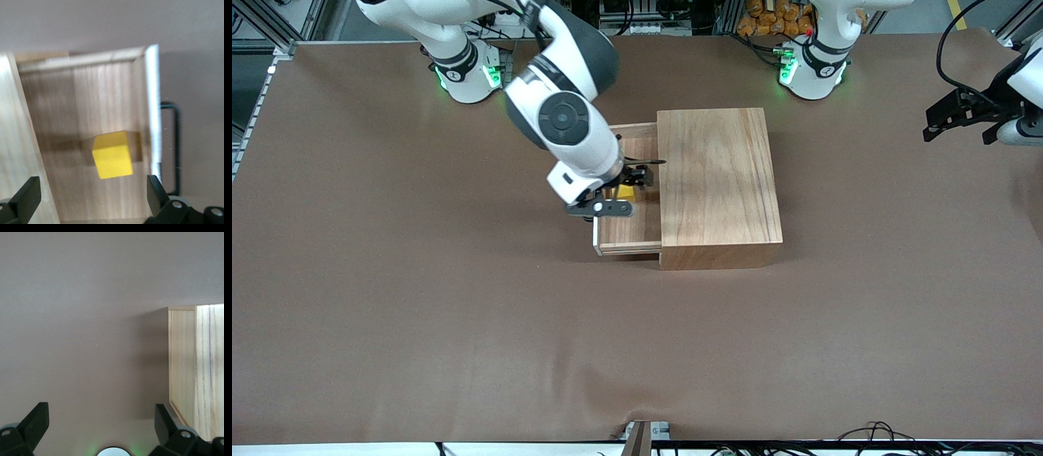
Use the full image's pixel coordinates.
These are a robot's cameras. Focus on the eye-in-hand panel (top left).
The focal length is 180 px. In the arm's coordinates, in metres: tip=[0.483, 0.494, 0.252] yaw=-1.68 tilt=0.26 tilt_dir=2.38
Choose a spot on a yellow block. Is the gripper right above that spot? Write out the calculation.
Yellow block: pixel (112, 154)
Spot straight below the gripper: (110, 125)
Error right in the picture ≈ 0.008 m
Error up in the picture ≈ -0.025 m
Picture right, in the arm's axes = (cos(yaw), sin(yaw)) = (cos(-1.68), sin(-1.68)) = (-0.109, -0.994)
Picture up, in the arm's axes = (-sin(yaw), cos(yaw)) = (0.994, -0.109)
Move = error right * picture right + error up * picture up = 0.008 * (-0.109, -0.994) + (-0.025) * (0.994, -0.109) = (-0.026, -0.005) m
Goal = tip + move = (0.483, 0.494) + (-0.026, -0.005) = (0.457, 0.489) m
Distance to move = sqrt((-0.026)^2 + (-0.005)^2) = 0.026 m
Lined up (within 0.02 m)? 0.026 >= 0.02, so no
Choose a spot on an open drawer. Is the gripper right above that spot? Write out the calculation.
Open drawer: pixel (95, 93)
Spot straight below the gripper: (110, 125)
Error right in the picture ≈ -0.023 m
Error up in the picture ≈ 0.052 m
Picture right, in the arm's axes = (cos(yaw), sin(yaw)) = (cos(-1.68), sin(-1.68)) = (-0.109, -0.994)
Picture up, in the arm's axes = (-sin(yaw), cos(yaw)) = (0.994, -0.109)
Move = error right * picture right + error up * picture up = -0.023 * (-0.109, -0.994) + 0.052 * (0.994, -0.109) = (0.054, 0.017) m
Goal = tip + move = (0.483, 0.494) + (0.054, 0.017) = (0.537, 0.511) m
Distance to move = sqrt(0.054^2 + 0.017^2) = 0.057 m
Lined up (within 0.02 m)? 0.057 >= 0.02, so no
